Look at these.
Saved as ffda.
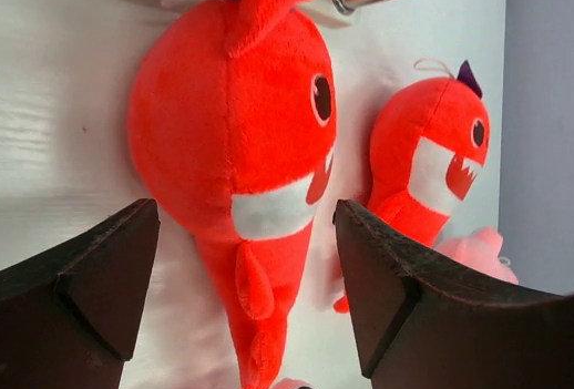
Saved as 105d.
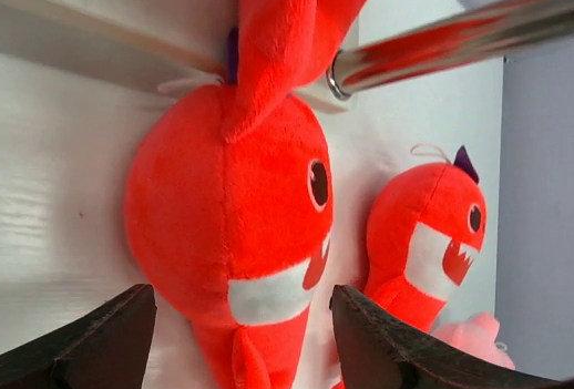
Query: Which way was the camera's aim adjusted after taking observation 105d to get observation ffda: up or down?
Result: down
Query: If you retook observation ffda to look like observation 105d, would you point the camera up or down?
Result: up
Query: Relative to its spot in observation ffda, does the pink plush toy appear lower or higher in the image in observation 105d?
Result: lower
